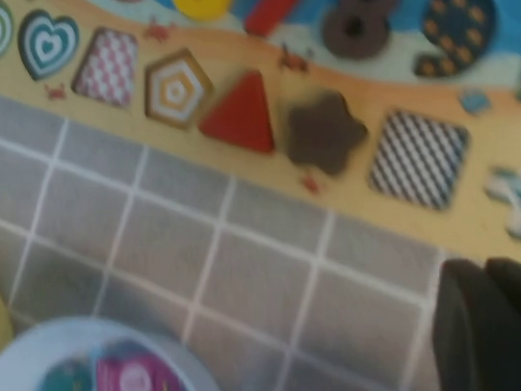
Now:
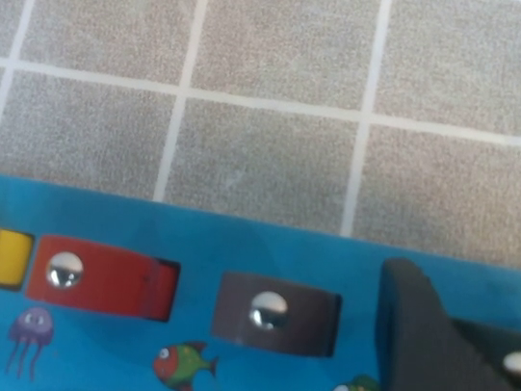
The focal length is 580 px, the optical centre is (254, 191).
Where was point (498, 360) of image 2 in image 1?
on the gripper
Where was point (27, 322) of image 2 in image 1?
out of view
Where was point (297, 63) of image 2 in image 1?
out of view
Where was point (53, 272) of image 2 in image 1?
out of view
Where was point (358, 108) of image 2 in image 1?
out of view
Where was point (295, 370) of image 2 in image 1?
out of view
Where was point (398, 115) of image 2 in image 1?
out of view
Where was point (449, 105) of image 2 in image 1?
out of view
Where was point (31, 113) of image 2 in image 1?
out of view
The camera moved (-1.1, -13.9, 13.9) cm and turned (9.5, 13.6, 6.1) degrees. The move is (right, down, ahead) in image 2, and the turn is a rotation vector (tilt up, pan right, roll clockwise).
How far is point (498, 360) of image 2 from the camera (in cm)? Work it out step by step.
Same point in image 1: it moves with the camera, so can't triangulate
Estimated depth ≈ 9.1 cm
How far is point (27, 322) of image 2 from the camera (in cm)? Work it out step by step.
Same point in image 1: out of view, so can't triangulate
Estimated depth ≈ 13.6 cm
